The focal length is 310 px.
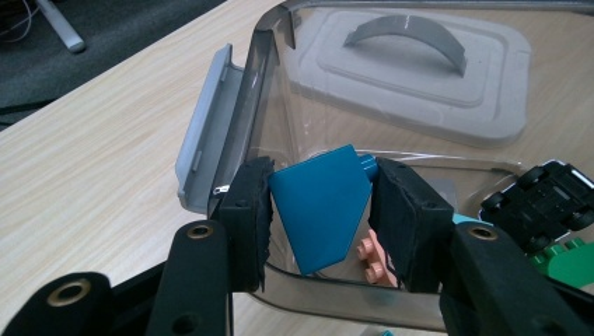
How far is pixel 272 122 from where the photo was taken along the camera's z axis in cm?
16.6

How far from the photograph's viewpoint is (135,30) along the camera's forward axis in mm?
1415

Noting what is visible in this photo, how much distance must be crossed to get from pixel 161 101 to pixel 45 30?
165.4 centimetres

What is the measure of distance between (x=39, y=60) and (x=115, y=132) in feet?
4.821

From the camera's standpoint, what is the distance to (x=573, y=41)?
0.186 meters

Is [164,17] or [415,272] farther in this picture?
[164,17]

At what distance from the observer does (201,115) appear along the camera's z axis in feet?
0.453

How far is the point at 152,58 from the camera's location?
1.152ft

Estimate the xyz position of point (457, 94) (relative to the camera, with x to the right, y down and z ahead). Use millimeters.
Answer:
(153, -70, 288)

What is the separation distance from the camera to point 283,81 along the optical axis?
0.186 metres

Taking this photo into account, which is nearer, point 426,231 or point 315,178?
point 426,231

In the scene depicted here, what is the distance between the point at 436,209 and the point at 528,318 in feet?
0.093

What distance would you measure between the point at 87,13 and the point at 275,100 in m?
1.838

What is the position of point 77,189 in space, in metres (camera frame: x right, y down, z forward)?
(-0.191, 0.019, 0.263)

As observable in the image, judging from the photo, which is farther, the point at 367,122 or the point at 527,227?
the point at 367,122

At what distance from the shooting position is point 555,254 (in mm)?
185

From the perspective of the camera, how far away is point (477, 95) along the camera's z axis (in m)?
0.287

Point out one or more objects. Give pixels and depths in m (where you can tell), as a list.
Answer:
- green brick [568,255]: 0.184 m
- black toy car [541,203]: 0.197 m
- blue block [318,206]: 0.096 m
- clear plastic bin [280,91]
